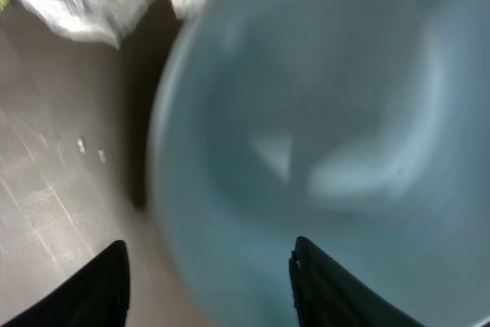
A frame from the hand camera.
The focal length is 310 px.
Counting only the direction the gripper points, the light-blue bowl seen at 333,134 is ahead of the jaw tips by 43 millimetres.
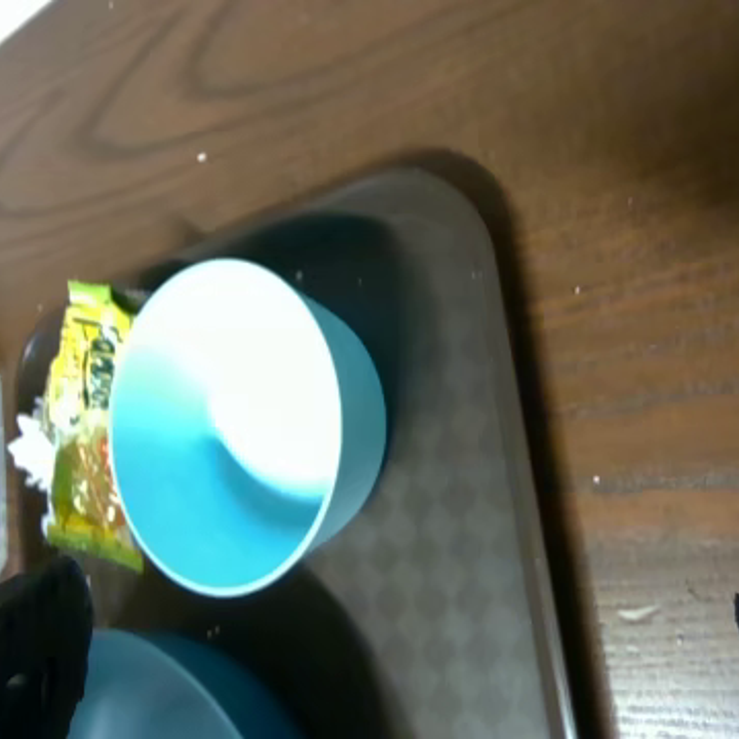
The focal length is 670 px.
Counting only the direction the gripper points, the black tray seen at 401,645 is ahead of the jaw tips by 111 millimetres.
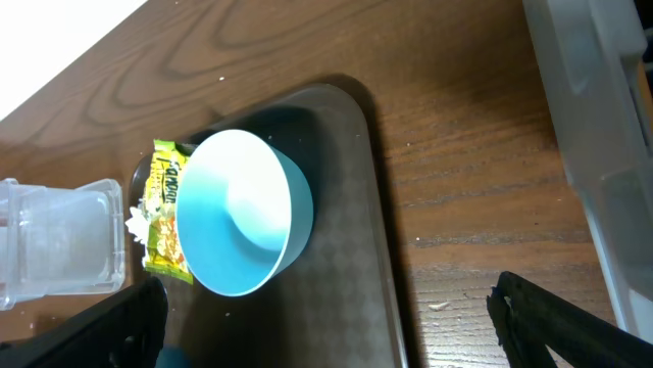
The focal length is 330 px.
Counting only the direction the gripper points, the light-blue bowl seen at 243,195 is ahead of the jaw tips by 189 millimetres.
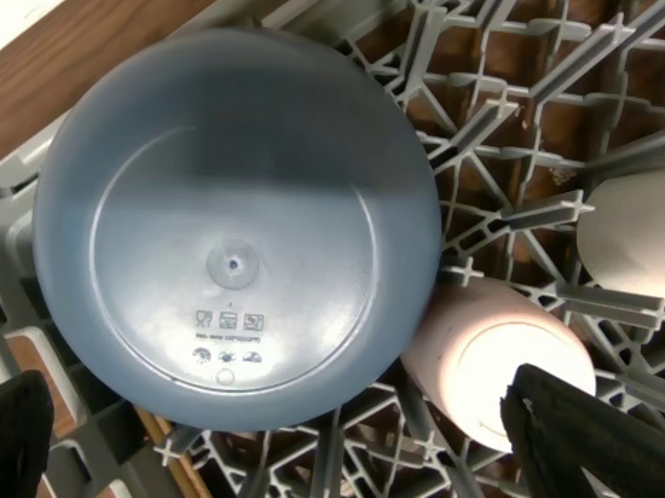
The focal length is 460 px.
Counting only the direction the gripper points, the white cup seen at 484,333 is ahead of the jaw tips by 76 millimetres.
